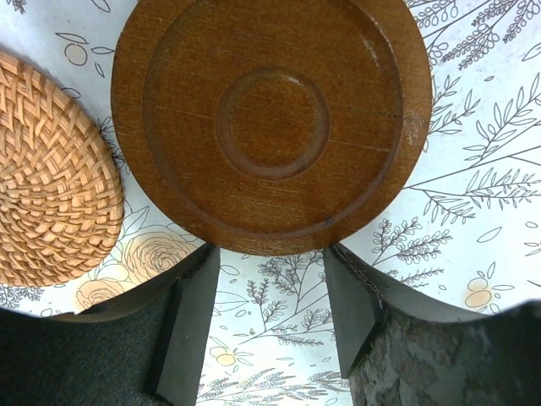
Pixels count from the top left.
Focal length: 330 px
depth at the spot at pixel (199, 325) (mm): 109
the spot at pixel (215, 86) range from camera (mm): 111
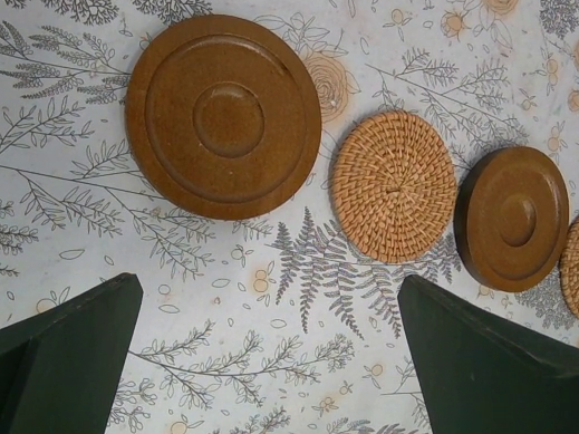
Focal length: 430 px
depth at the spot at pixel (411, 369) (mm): 305
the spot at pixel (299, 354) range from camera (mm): 268
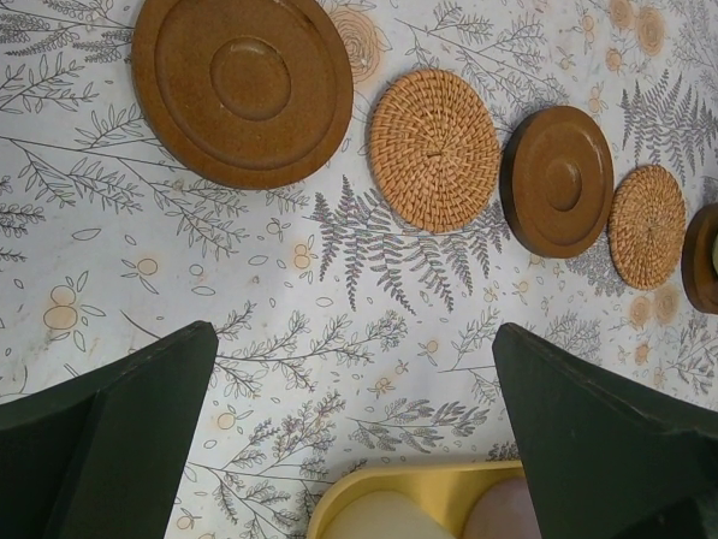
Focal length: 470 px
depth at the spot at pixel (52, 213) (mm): 204
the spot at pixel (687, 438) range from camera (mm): 62
